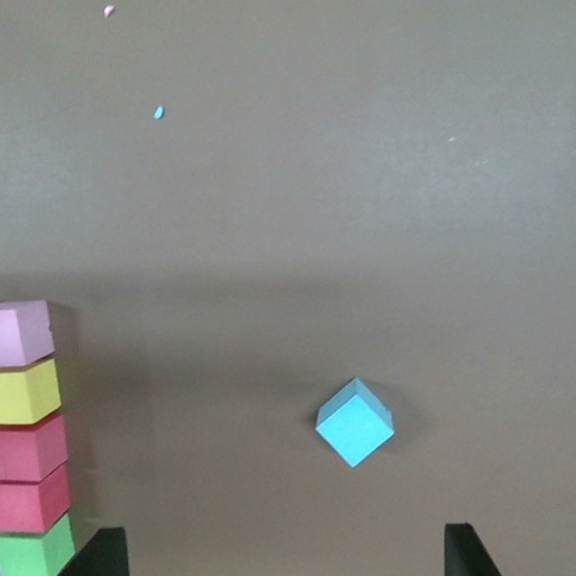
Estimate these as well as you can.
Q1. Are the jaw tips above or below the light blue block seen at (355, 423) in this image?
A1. below

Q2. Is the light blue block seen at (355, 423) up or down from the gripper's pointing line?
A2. down

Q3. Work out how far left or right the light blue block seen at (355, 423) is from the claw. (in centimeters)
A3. 4.8 cm to the right

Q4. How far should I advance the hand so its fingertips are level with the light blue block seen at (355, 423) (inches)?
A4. 15.2 in

